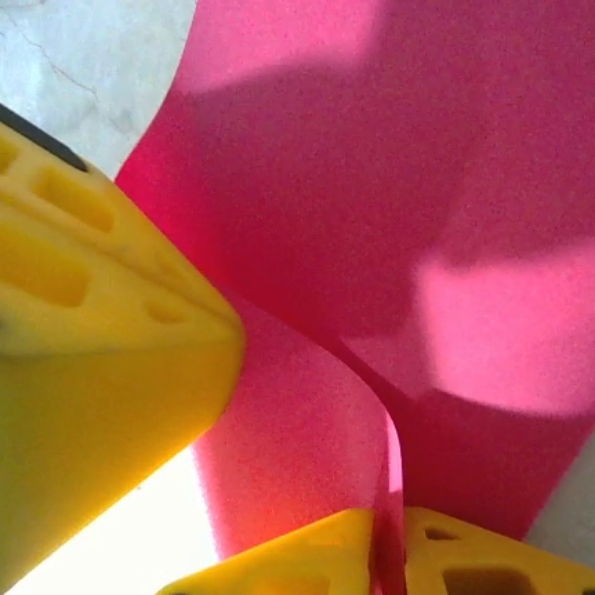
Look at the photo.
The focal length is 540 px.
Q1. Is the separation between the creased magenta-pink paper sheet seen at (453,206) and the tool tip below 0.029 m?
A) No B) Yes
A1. A

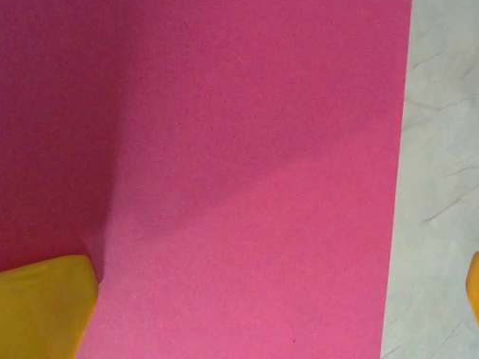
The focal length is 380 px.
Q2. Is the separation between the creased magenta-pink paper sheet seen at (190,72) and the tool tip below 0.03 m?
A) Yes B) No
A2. B

